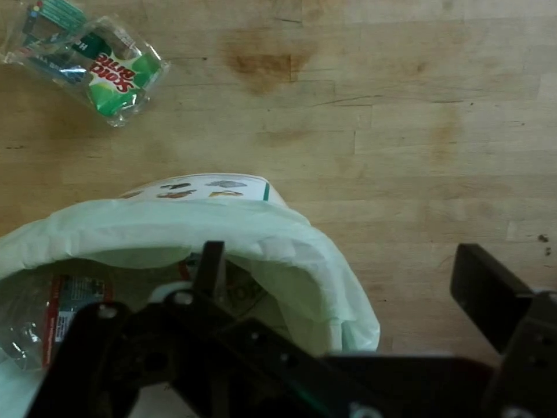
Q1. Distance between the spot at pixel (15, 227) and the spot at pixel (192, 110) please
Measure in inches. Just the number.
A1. 9.3

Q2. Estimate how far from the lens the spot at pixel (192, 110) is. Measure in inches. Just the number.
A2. 15.7

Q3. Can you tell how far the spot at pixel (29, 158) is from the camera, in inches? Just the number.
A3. 16.5

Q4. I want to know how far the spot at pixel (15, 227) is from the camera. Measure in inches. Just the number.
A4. 17.5

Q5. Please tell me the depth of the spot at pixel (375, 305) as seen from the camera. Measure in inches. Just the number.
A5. 18.4

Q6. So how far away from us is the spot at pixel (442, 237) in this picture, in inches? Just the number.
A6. 17.3

